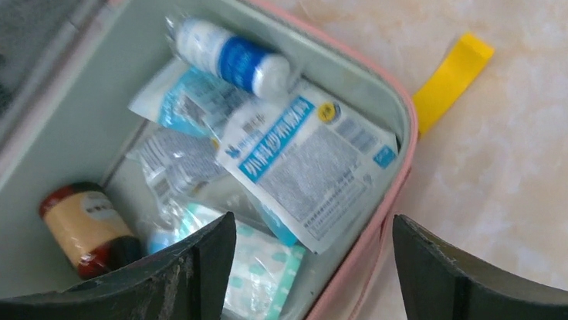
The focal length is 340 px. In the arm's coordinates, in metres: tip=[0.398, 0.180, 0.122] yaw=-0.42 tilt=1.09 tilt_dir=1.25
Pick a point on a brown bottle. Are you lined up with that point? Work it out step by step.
Brown bottle: at (98, 243)
Going straight down, the gripper lands at: (334, 228)
Gap right in the picture ≈ -0.173 m
Gap up in the picture ≈ -0.009 m
Picture right, in the arm's axes = (cos(yaw), sin(yaw)) = (cos(-0.42), sin(-0.42)) = (0.913, -0.408)
Picture up, in the arm's axes = (-sin(yaw), cos(yaw)) = (0.408, 0.913)
Move = gap right · picture right + gap up · picture up = -0.173 · (0.913, -0.408) + (-0.009) · (0.408, 0.913) = (-0.162, 0.062) m
Goal = tip + move = (0.398, 0.180) + (-0.162, 0.062) = (0.236, 0.242) m
Distance to move = √((-0.162)² + 0.062²) = 0.173 m
Lined up (within 0.02 m)? 0.173 ≥ 0.02, so no
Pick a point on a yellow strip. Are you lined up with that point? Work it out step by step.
Yellow strip: at (471, 53)
Going straight down, the gripper lands at: (334, 228)
Gap right in the picture ≈ 0.093 m
Gap up in the picture ≈ 0.119 m
Picture right, in the arm's axes = (cos(yaw), sin(yaw)) = (cos(-0.42), sin(-0.42)) = (0.913, -0.408)
Picture up, in the arm's axes = (-sin(yaw), cos(yaw)) = (0.408, 0.913)
Move = gap right · picture right + gap up · picture up = 0.093 · (0.913, -0.408) + 0.119 · (0.408, 0.913) = (0.133, 0.071) m
Goal = tip + move = (0.398, 0.180) + (0.133, 0.071) = (0.531, 0.251) m
Distance to move = √(0.133² + 0.071²) = 0.151 m
Lined up (within 0.02 m)? 0.151 ≥ 0.02, so no
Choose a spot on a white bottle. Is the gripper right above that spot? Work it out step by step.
White bottle: at (210, 47)
Going straight down, the gripper lands at: (334, 228)
Gap right in the picture ≈ -0.081 m
Gap up in the picture ≈ 0.119 m
Picture right, in the arm's axes = (cos(yaw), sin(yaw)) = (cos(-0.42), sin(-0.42)) = (0.913, -0.408)
Picture up, in the arm's axes = (-sin(yaw), cos(yaw)) = (0.408, 0.913)
Move = gap right · picture right + gap up · picture up = -0.081 · (0.913, -0.408) + 0.119 · (0.408, 0.913) = (-0.025, 0.142) m
Goal = tip + move = (0.398, 0.180) + (-0.025, 0.142) = (0.373, 0.322) m
Distance to move = √((-0.025)² + 0.142²) = 0.144 m
Lined up (within 0.02 m)? 0.144 ≥ 0.02, so no
